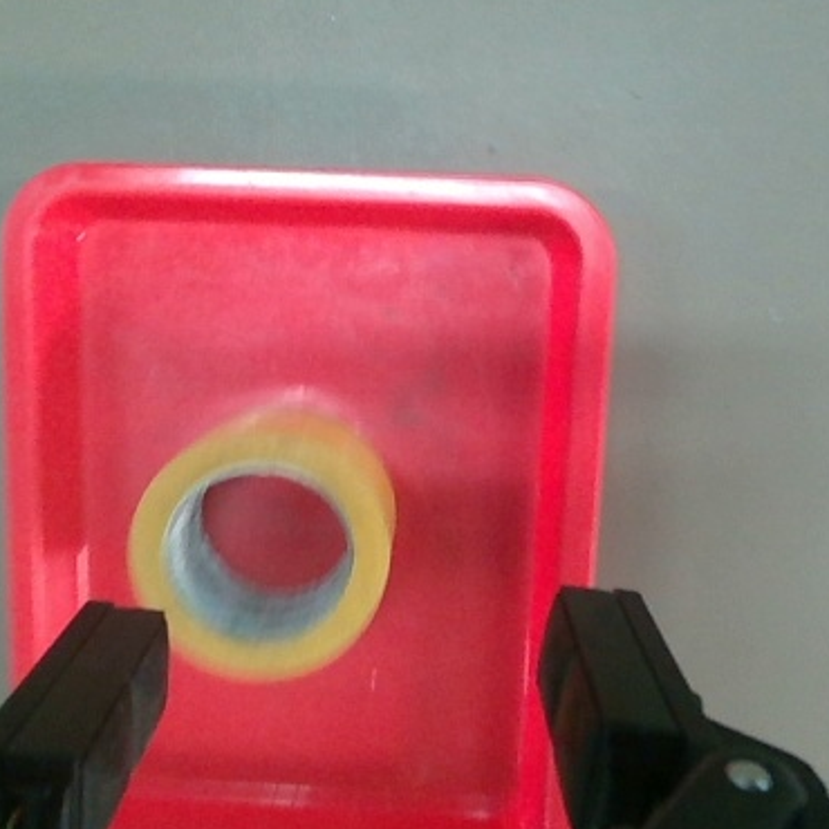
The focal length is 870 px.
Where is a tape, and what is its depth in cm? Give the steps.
Location: (368, 547)
Opposite edges: (261, 413), (261, 677)
Span in pixels = 677 − 413 = 264 px
Real span ≈ 11.6 cm
Depth = focal length × real span / span in pixels = 870 × 11.6 / 264 = 38.2 cm
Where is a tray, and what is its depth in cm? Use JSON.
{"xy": [576, 467], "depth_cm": 38.2}
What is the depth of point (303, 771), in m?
0.435
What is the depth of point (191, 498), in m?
0.389
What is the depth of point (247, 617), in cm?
39.6
